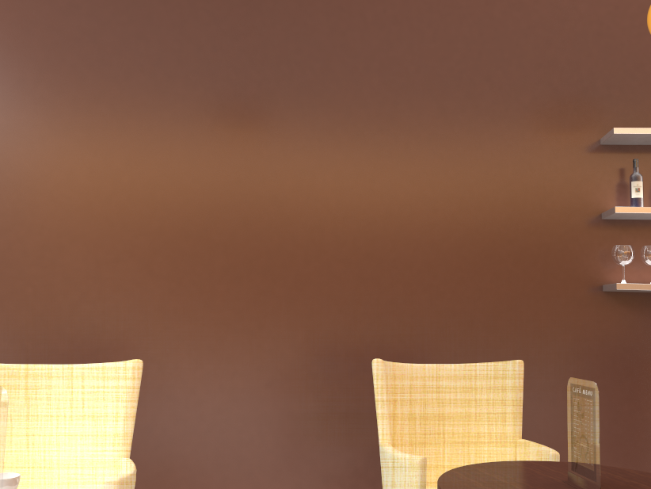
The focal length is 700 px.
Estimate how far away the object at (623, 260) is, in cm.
396.0
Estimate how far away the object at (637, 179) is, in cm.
399.6
